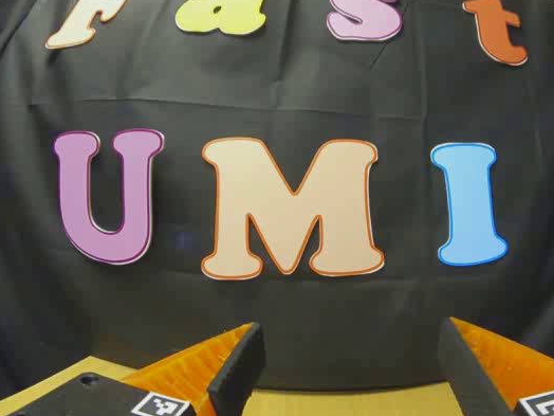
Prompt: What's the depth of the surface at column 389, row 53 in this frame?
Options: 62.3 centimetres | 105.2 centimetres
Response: 62.3 centimetres

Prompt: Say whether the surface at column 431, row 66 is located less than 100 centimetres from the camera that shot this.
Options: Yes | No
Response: Yes

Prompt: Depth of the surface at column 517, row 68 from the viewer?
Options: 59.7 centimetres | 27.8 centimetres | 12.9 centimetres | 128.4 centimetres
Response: 59.7 centimetres

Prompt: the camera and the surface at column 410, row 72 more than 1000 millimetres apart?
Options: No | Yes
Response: No

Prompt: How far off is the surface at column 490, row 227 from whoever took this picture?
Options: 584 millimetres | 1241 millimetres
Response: 584 millimetres

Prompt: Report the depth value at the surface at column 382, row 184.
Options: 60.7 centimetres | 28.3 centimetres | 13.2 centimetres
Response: 60.7 centimetres

